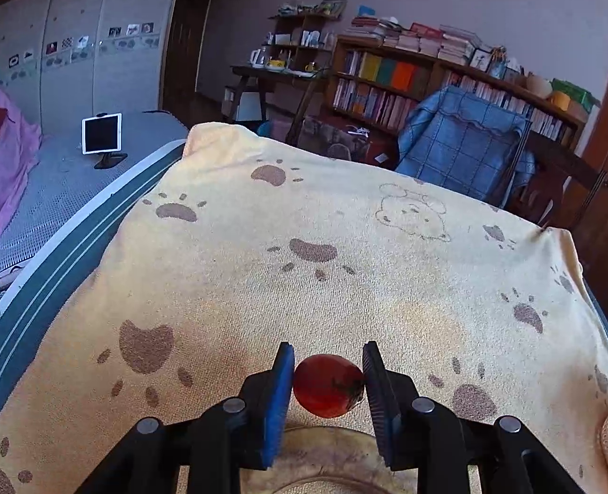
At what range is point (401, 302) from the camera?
0.222m

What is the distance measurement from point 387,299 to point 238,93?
3.075 metres

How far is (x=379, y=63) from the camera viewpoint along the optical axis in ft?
5.218

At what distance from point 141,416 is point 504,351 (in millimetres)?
286

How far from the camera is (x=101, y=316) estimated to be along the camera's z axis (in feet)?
0.543

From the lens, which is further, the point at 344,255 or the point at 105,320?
the point at 344,255

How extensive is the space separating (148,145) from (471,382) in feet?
5.281

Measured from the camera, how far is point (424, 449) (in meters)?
0.057

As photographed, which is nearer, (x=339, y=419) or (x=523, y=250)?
(x=339, y=419)

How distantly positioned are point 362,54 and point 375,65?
0.159 metres

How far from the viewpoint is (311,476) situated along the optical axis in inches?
4.25

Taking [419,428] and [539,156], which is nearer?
[419,428]

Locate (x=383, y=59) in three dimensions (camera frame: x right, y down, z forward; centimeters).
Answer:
(47.4, -122.8, 155.7)

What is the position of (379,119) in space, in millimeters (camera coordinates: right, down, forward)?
(462, -824, 1701)

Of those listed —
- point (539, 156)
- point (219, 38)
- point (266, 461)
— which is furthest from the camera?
point (219, 38)

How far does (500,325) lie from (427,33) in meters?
1.654

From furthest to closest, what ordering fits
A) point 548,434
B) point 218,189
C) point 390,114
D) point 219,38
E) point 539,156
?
1. point 219,38
2. point 390,114
3. point 539,156
4. point 218,189
5. point 548,434

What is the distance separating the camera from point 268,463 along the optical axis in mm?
64

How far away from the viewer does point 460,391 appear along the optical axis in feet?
0.566

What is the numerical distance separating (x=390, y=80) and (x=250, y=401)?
1.937 m

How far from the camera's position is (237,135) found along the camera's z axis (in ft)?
1.262

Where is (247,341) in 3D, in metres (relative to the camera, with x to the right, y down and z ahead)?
(-0.038, 0.060, 0.180)

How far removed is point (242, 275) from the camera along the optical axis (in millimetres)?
220
